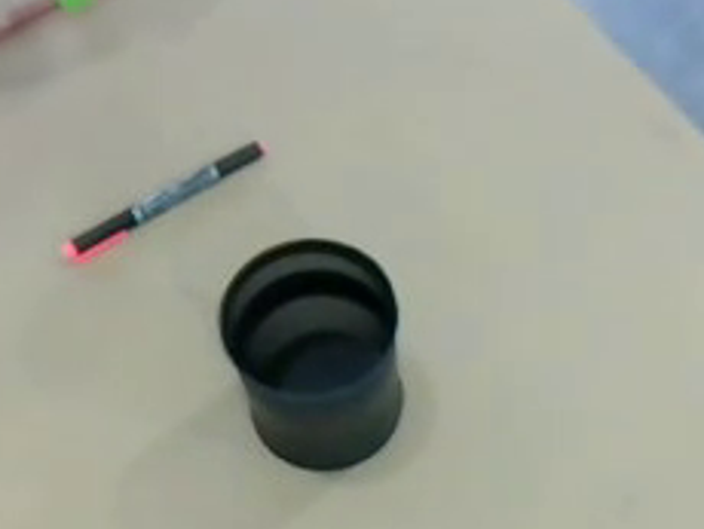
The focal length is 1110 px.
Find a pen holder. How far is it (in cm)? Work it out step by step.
Location: (313, 307)
Edge pixels: (303, 239), (319, 468)
Size in the image = √((319 - 303)² + (468 - 239)²) = 230 px
True size ≈ 11.7 cm
Distance from the camera = focal length × true size / size in the image = 1110 × 11.7 / 230 = 56.5 cm
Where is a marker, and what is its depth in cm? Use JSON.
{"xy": [102, 236], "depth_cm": 64.0}
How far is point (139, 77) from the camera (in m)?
0.69
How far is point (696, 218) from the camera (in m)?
0.62
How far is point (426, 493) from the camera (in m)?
0.57
